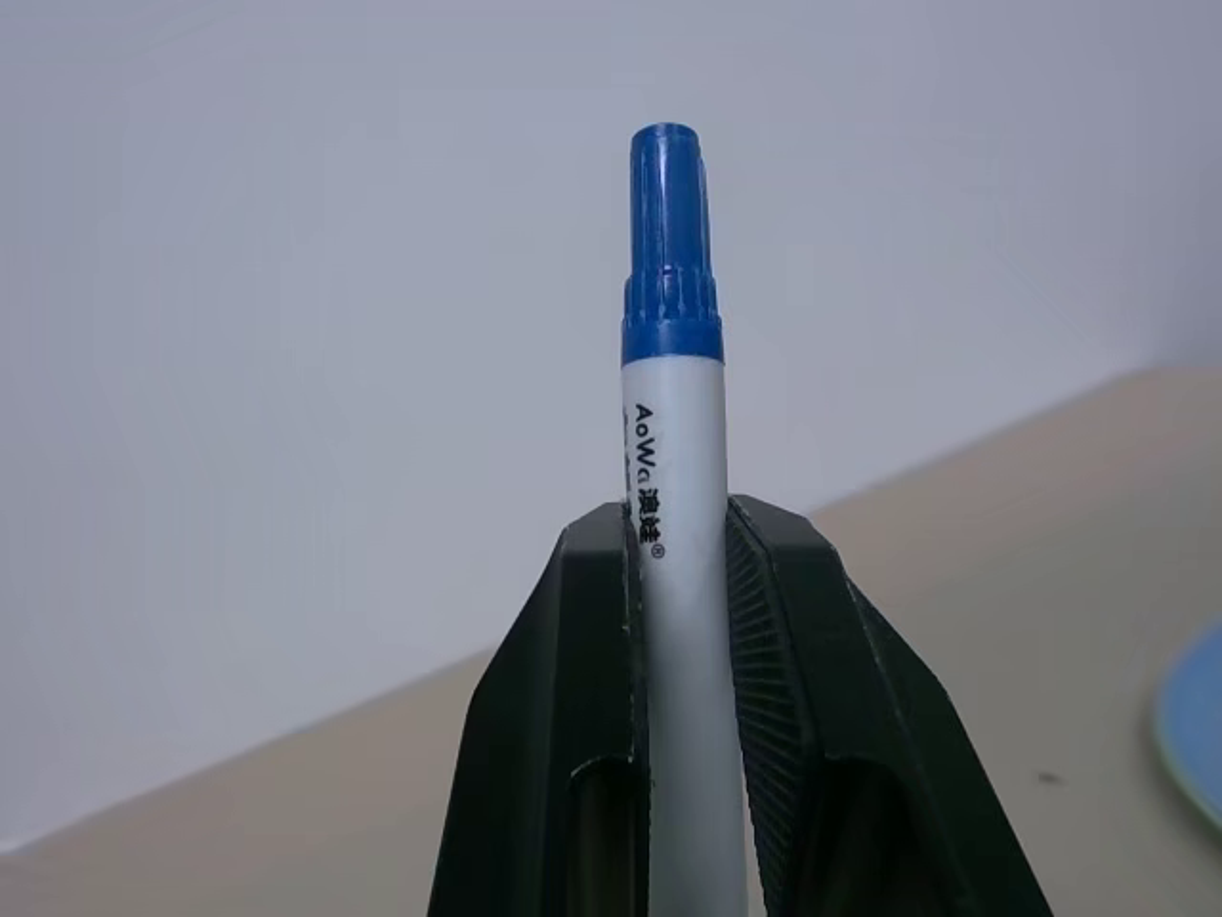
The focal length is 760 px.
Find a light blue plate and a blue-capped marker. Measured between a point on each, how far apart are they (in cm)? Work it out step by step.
Light blue plate: pixel (1190, 702), depth ~ 31.1 cm
Blue-capped marker: pixel (673, 325), depth ~ 9.6 cm
Difference across the image ~ 26.3 cm
Depth difference = 31.1 - 9.6 = 21.5 cm
Distance = sqrt(difference across the image**2 + depth difference**2) = sqrt(26.3**2 + 21.5**2) = 34.0 cm
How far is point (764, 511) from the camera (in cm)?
8.9
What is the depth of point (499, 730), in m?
0.06
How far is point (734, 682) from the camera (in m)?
0.09
